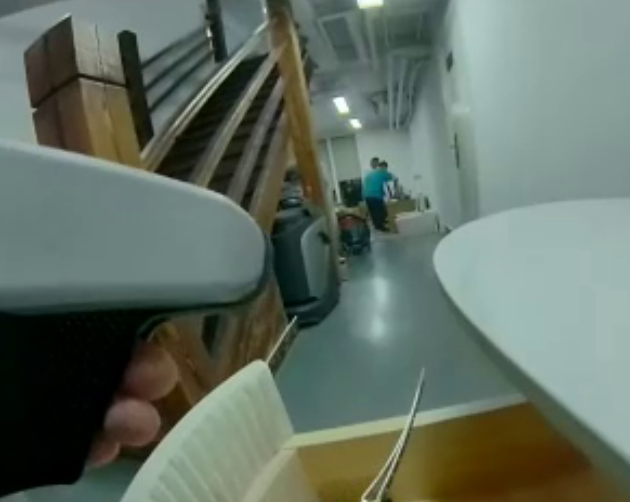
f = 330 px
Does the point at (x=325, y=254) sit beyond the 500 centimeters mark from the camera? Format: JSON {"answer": false}
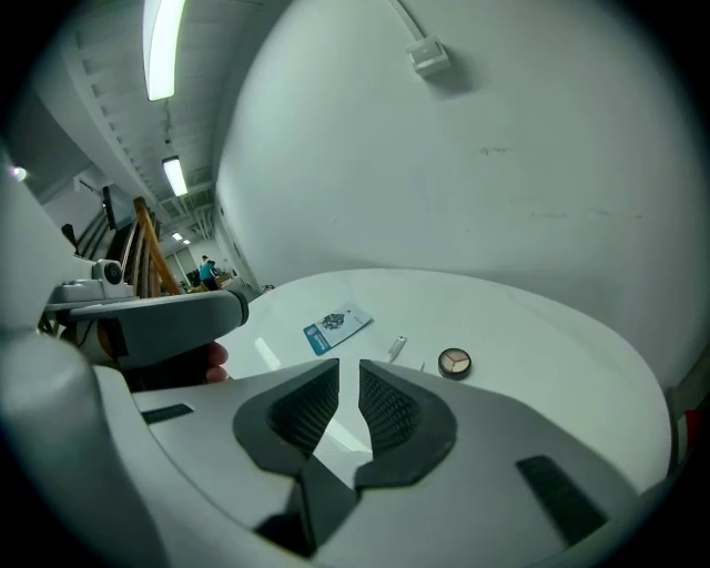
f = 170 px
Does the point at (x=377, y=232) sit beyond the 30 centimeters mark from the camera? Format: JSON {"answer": true}
